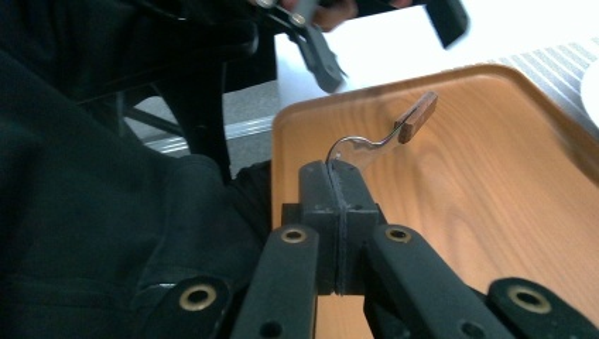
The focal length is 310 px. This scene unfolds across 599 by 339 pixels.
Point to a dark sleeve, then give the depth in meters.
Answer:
[91,212], 0.238 meters

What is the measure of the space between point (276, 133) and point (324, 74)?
0.161 m

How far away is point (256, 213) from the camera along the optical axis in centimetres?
34.6

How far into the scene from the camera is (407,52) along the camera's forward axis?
1.316ft

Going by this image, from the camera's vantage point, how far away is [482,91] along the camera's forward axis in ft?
1.057

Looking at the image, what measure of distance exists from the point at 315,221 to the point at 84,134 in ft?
0.882

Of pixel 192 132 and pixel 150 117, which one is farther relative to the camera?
pixel 150 117

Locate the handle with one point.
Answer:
(416, 117)

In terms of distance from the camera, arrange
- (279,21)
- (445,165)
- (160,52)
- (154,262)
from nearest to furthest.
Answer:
(279,21), (154,262), (445,165), (160,52)

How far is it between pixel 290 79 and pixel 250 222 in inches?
7.97

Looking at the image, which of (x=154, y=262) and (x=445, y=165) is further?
(x=445, y=165)

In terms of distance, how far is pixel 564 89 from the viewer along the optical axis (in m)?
0.303

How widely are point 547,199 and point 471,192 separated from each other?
0.051 meters

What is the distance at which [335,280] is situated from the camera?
0.271 ft

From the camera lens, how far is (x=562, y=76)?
1.033ft

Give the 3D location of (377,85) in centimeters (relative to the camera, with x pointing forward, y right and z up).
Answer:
(35.1, 9.0, 9.6)

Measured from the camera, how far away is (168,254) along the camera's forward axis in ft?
0.772

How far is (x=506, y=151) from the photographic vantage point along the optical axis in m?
0.266

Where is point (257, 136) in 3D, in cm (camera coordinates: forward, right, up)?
(166.1, -22.2, 17.7)
